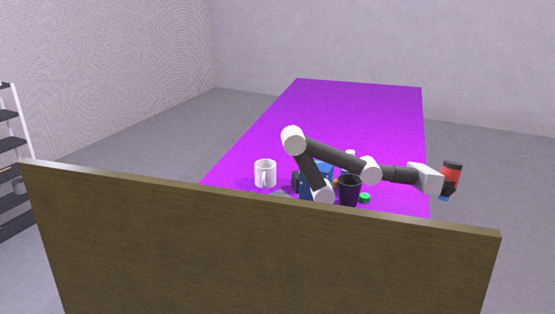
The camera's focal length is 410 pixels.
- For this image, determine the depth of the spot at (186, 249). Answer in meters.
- Approximately 0.75 meters
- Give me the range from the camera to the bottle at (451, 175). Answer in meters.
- Approximately 1.20 meters
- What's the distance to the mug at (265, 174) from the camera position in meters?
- Approximately 1.46 meters
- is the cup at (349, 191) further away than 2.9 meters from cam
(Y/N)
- N
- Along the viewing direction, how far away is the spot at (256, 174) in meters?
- Approximately 1.47 meters
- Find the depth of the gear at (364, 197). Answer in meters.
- Approximately 1.38 meters
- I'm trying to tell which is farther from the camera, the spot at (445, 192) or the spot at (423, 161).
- The spot at (423, 161)
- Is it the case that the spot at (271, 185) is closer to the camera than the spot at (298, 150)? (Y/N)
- N
